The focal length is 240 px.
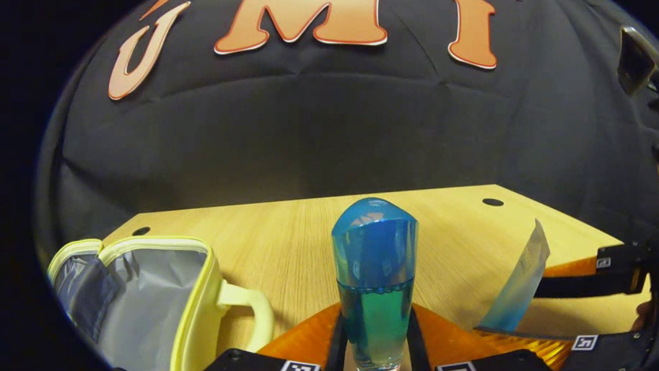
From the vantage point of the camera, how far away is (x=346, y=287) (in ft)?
0.319

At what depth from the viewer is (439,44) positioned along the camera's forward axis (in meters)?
0.405

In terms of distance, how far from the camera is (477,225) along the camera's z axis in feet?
1.112

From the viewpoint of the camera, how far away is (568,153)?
1.660 feet

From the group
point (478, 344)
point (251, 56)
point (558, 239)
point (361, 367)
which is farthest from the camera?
point (251, 56)

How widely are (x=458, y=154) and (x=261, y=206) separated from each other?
51.6 centimetres

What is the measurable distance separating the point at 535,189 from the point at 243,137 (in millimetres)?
908

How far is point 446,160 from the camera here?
53.0cm

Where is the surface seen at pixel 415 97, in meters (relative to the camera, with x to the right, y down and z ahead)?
(0.183, -0.231, 0.465)

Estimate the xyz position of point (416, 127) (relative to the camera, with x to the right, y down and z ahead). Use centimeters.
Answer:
(19.5, -15.8, 49.6)

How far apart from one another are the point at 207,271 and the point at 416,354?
20.6 centimetres

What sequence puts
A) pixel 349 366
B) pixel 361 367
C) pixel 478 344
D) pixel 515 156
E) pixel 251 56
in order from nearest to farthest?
pixel 478 344
pixel 361 367
pixel 349 366
pixel 251 56
pixel 515 156

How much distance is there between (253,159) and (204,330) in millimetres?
429

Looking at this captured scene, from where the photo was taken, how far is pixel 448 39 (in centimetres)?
39.8

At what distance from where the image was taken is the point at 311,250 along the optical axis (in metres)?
0.339

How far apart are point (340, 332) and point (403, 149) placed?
0.493 meters

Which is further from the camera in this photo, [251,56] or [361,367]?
[251,56]

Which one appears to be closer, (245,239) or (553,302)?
(553,302)

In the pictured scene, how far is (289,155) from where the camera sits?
20.40 inches

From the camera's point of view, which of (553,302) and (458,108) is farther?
(458,108)

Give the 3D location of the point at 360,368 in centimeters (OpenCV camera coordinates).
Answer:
(1.2, 14.2, 11.1)

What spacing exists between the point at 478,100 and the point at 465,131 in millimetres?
105

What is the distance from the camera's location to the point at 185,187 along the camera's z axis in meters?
0.529
